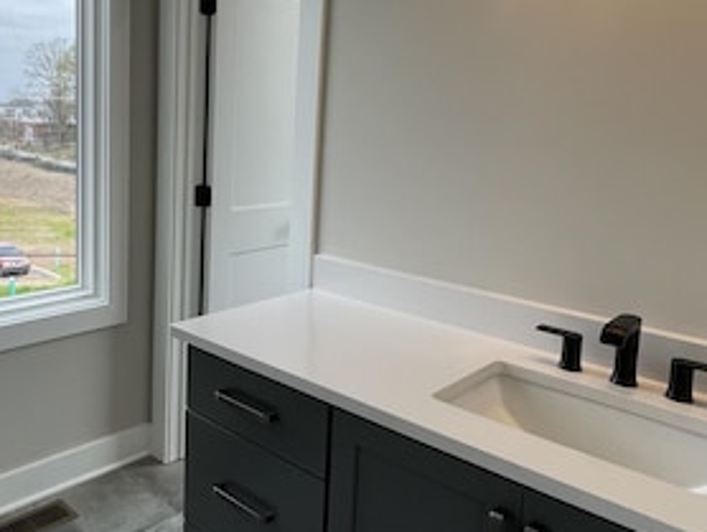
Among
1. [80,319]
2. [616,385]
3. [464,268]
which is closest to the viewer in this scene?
[616,385]

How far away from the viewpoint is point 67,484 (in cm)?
248

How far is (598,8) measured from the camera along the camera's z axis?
151 cm

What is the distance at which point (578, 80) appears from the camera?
5.13ft

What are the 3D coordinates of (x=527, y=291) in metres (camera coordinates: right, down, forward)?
(0.40, 0.05, 1.71)

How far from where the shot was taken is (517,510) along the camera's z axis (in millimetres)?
1163

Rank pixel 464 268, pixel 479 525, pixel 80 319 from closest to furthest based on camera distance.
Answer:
pixel 479 525 → pixel 464 268 → pixel 80 319

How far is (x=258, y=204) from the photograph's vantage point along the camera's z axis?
2785 mm

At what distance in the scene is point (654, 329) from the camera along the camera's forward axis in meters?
1.55

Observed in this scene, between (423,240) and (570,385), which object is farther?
(423,240)

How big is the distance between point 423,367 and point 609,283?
0.45m

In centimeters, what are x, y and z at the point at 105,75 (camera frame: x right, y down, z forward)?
(-90, -69, 228)

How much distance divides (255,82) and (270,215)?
56 centimetres

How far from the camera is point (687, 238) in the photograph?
1497 mm

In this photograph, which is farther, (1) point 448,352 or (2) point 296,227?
(2) point 296,227

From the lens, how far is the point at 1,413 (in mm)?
2242

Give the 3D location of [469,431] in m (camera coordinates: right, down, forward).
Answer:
(0.19, 0.27, 1.23)

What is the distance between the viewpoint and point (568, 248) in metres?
1.64

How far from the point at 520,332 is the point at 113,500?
5.31ft

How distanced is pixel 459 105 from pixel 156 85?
4.13 ft

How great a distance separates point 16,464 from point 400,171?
1.69m

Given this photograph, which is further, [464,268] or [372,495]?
[464,268]

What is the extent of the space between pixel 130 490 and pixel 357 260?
130 cm
